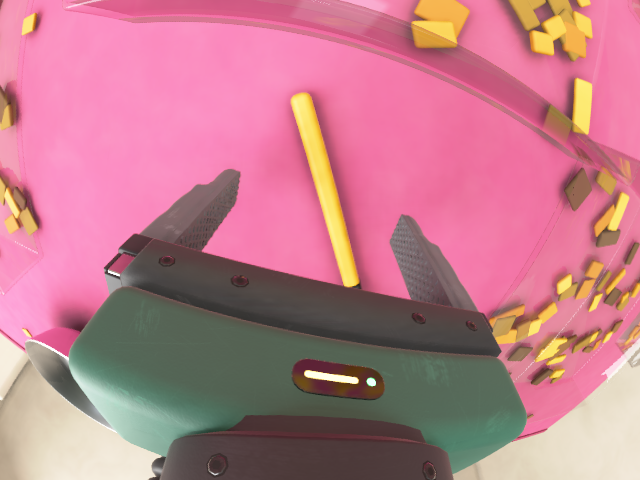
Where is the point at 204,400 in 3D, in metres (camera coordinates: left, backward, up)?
(0.019, -0.038, -0.027)

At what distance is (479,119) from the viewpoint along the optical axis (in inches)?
6.91

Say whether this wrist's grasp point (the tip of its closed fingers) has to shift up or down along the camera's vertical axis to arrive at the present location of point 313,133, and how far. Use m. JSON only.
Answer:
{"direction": "up", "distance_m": 0.049}

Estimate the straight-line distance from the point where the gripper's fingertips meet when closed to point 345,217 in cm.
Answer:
4.2

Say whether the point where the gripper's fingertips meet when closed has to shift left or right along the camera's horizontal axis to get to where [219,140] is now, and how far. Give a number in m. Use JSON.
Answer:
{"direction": "left", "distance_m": 0.074}

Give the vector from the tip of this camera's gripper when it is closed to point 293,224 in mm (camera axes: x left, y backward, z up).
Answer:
(21, -40, -9)

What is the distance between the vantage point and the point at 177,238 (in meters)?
0.093

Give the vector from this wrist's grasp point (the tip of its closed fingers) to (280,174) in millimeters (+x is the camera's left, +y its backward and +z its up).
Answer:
(29, -19, 28)

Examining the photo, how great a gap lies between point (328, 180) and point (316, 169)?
1.2 cm

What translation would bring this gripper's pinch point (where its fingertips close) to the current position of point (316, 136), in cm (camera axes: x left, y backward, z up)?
(0.2, 0.8, 4.7)

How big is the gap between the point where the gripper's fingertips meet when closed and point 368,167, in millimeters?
51

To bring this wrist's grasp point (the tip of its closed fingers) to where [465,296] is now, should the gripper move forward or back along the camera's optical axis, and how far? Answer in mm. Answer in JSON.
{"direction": "back", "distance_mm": 73}

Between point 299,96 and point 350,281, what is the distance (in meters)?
0.153

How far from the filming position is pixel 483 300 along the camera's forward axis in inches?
10.47

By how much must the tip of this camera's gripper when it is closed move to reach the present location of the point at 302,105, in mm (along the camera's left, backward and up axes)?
(11, 19, 66)

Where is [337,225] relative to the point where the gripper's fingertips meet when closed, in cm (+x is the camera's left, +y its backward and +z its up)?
(-1.4, -2.5, -1.1)

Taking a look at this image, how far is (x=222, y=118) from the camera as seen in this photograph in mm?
181

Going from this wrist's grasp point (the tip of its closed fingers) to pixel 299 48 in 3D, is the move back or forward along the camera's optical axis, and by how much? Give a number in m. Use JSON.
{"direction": "back", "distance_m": 0.028}

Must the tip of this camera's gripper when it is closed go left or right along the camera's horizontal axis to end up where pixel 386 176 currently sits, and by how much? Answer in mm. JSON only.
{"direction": "right", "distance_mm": 51}
